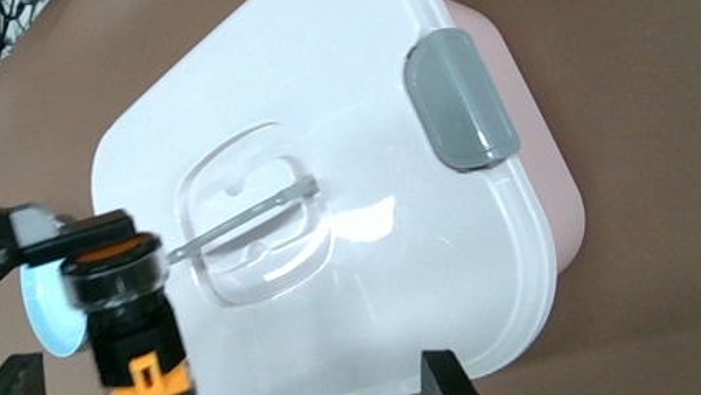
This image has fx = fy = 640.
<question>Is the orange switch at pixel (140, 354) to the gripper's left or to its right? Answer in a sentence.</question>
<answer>With respect to the fingers, the orange switch at pixel (140, 354) is located on the left.</answer>
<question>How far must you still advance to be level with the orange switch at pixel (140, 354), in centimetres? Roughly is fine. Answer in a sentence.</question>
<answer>In the gripper's forward direction, the gap from the tips to the orange switch at pixel (140, 354) measures 5 cm.</answer>
